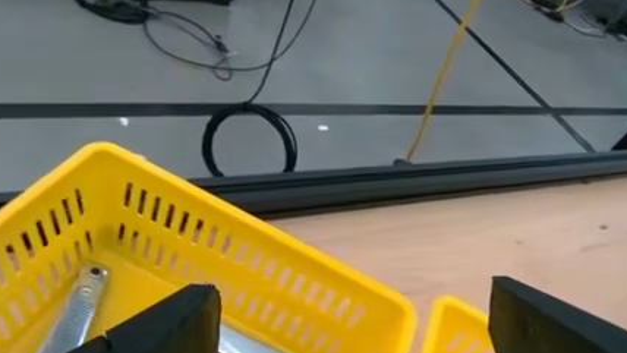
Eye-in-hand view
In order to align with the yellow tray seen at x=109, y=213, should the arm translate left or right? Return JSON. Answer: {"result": "left"}
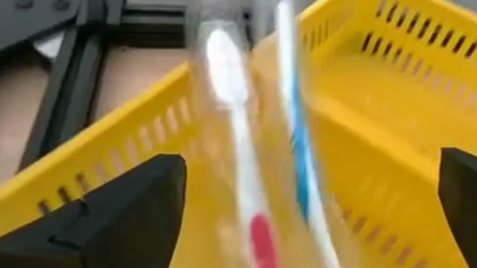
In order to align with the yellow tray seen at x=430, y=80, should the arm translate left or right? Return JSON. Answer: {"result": "right"}
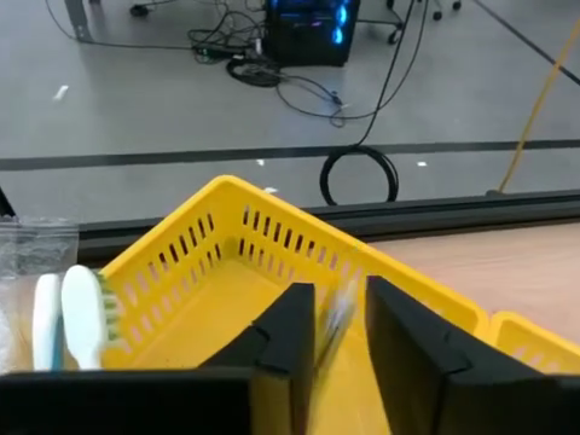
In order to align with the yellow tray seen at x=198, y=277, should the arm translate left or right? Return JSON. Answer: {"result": "left"}
